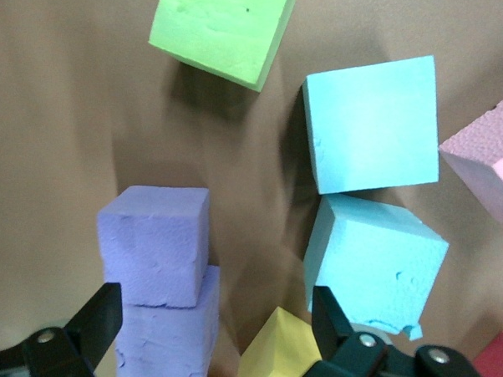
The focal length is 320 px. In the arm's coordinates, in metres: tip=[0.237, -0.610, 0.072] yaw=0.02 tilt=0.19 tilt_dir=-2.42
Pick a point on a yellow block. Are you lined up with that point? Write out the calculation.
Yellow block: pixel (282, 351)
Spot straight below the gripper: (240, 239)
Gap right in the picture ≈ 0.033 m
Gap up in the picture ≈ -0.060 m
Picture right, in the arm's axes = (cos(yaw), sin(yaw)) = (cos(0.02), sin(0.02)) = (1.000, 0.020)
Picture up, in the arm's axes = (-sin(yaw), cos(yaw)) = (-0.020, 1.000)
Move = gap right × picture right + gap up × picture up = 0.033 × (1.000, 0.020) + (-0.060) × (-0.020, 1.000) = (0.034, -0.059) m
New position = tip + move = (0.237, -0.610) + (0.034, -0.059) = (0.271, -0.669) m
Length of the move = √(0.034² + (-0.059)²) = 0.068 m
Lined up (within 0.02 m)? 0.068 ≥ 0.02, so no
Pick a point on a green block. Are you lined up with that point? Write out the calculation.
Green block: pixel (220, 23)
Spot straight below the gripper: (240, 239)
Gap right in the picture ≈ 0.000 m
Gap up in the picture ≈ 0.137 m
Picture right, in the arm's axes = (cos(yaw), sin(yaw)) = (cos(0.02), sin(0.02)) = (1.000, 0.020)
Picture up, in the arm's axes = (-sin(yaw), cos(yaw)) = (-0.020, 1.000)
Move = gap right × picture right + gap up × picture up = 0.000 × (1.000, 0.020) + 0.137 × (-0.020, 1.000) = (-0.003, 0.137) m
New position = tip + move = (0.237, -0.610) + (-0.003, 0.137) = (0.234, -0.473) m
Length of the move = √((-0.003)² + 0.137²) = 0.137 m
Lined up (within 0.02 m)? 0.137 ≥ 0.02, so no
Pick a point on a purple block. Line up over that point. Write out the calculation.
Purple block: pixel (153, 228)
Spot straight below the gripper: (240, 239)
Gap right in the picture ≈ -0.041 m
Gap up in the picture ≈ 0.030 m
Picture right, in the arm's axes = (cos(yaw), sin(yaw)) = (cos(0.02), sin(0.02)) = (1.000, 0.020)
Picture up, in the arm's axes = (-sin(yaw), cos(yaw)) = (-0.020, 1.000)
Move = gap right × picture right + gap up × picture up = -0.041 × (1.000, 0.020) + 0.030 × (-0.020, 1.000) = (-0.042, 0.029) m
New position = tip + move = (0.237, -0.610) + (-0.042, 0.029) = (0.195, -0.581) m
Length of the move = √((-0.042)² + 0.029²) = 0.051 m
Lined up to begin with (within 0.02 m)? 0.051 ≥ 0.02, so no
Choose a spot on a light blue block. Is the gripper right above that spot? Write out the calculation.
Light blue block: pixel (372, 114)
Spot straight below the gripper: (240, 239)
Gap right in the picture ≈ 0.074 m
Gap up in the picture ≈ 0.093 m
Picture right, in the arm's axes = (cos(yaw), sin(yaw)) = (cos(0.02), sin(0.02)) = (1.000, 0.020)
Picture up, in the arm's axes = (-sin(yaw), cos(yaw)) = (-0.020, 1.000)
Move = gap right × picture right + gap up × picture up = 0.074 × (1.000, 0.020) + 0.093 × (-0.020, 1.000) = (0.072, 0.094) m
New position = tip + move = (0.237, -0.610) + (0.072, 0.094) = (0.309, -0.516) m
Length of the move = √(0.072² + 0.094²) = 0.118 m
Lined up (within 0.02 m)? 0.118 ≥ 0.02, so no
